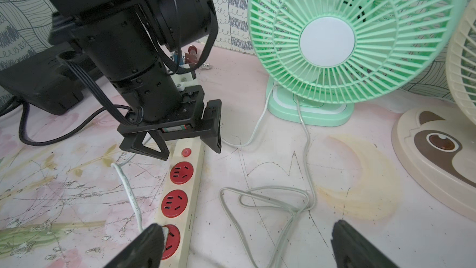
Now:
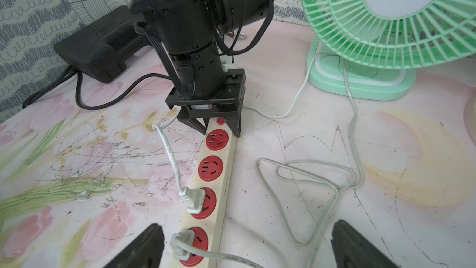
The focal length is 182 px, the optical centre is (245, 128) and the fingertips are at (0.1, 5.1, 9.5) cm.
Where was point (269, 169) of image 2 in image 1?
[233, 198]
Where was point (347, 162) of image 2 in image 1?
[302, 185]
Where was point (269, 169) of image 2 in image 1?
[232, 198]
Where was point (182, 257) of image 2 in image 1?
out of view
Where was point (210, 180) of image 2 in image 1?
[174, 216]
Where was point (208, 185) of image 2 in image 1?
[171, 221]
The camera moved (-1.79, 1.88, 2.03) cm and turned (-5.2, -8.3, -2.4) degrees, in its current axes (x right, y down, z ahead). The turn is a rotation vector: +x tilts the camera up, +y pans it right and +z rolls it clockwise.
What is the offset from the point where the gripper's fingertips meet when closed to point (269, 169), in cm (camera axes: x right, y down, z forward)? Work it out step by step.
In image 1: (233, 198)
Lens distortion: small
With the camera's turn undone = (233, 198) rotated by (5.2, 8.3, 2.4) degrees = (257, 180)
Parallax in x = 257 − 269 = -12 px
Pixels from centre = 257 − 245 = 12 px
Depth = (focal length × move right − pixels from centre × move ahead) ÷ parallax = (182 × (-1.79) − 12 × 2.03) ÷ (-12) = (-325.78 − 24.36) ÷ (-12) = -350.14 ÷ (-12) = 29.2 cm
Right of the camera ≈ 3.9 cm
Down from the camera ≈ 6.2 cm
From the fingertips = (right, down, depth) − fingertips = (3.9, 6.2, 29.2) − (0.1, 5.1, 9.5) = (3.8, 1.1, 19.7) cm
Between the fingers? no
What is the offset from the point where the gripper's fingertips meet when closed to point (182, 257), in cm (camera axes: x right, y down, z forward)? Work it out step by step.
In image 1: out of view, so can't triangulate
Estimated depth ≈ 19.4 cm
Right of the camera ≈ -6.8 cm
Down from the camera ≈ 12.9 cm
From the fingertips = (right, down, depth) − fingertips = (-6.8, 12.9, 19.4) − (0.1, 5.1, 9.5) = (-6.9, 7.8, 9.9) cm
Between the fingers? no
